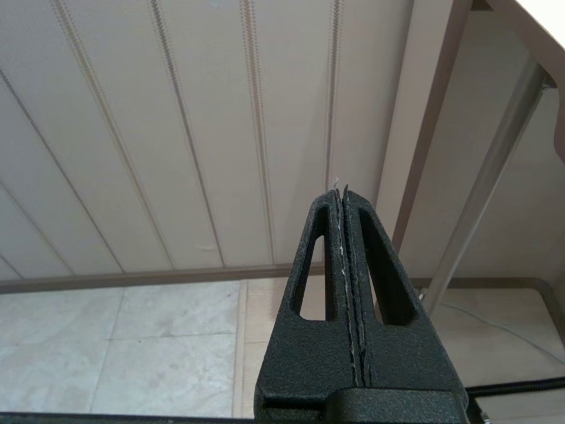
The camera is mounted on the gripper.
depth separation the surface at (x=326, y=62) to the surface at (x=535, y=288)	29.4 cm
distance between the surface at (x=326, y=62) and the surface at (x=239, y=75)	12.7 cm
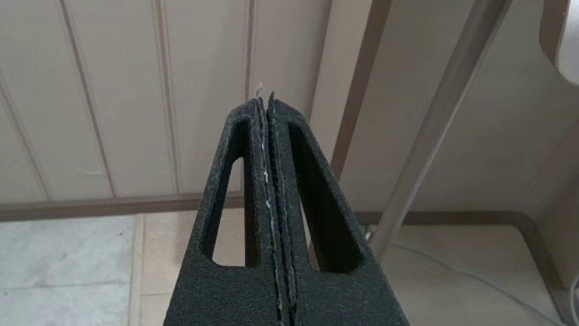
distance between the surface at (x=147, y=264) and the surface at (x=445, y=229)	53.3 cm
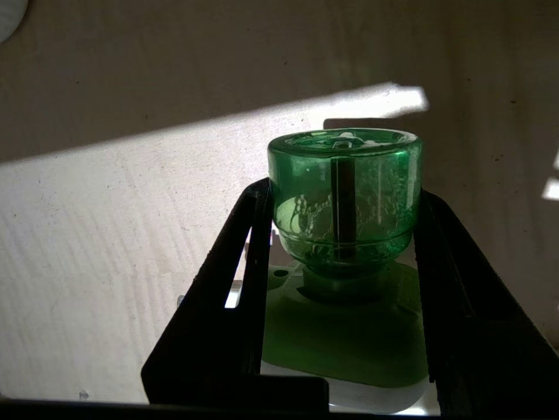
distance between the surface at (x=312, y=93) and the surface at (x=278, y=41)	2.6 cm
